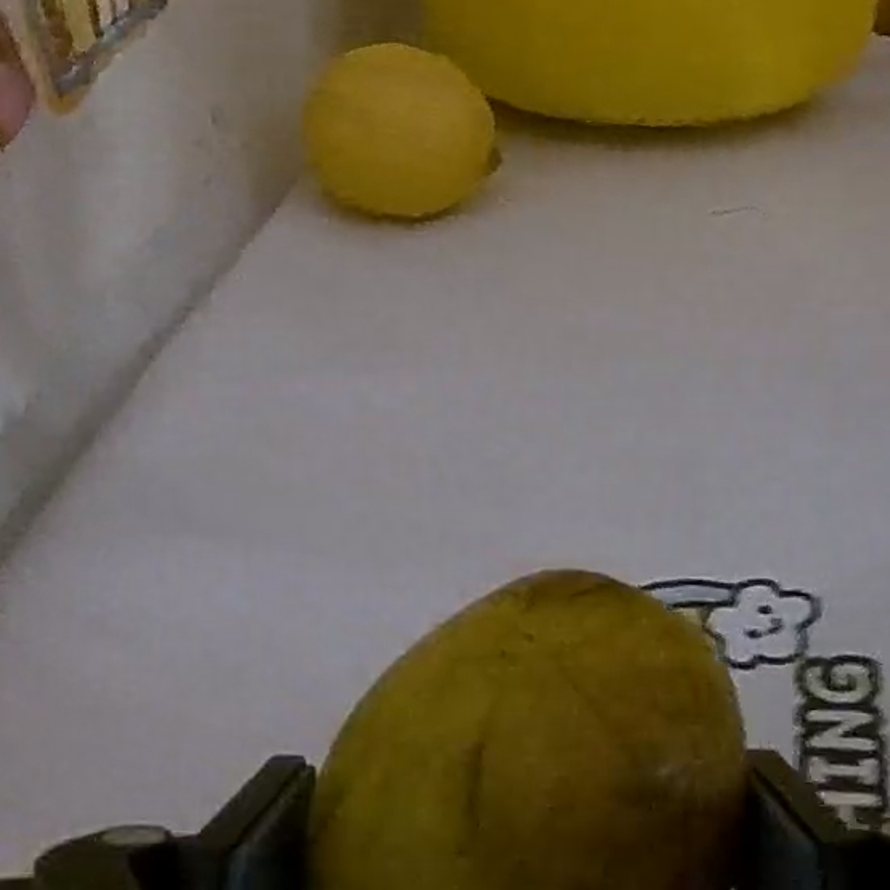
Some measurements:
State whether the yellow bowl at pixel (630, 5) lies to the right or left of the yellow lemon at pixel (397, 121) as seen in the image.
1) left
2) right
2
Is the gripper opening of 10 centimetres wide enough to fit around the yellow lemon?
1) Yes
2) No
1
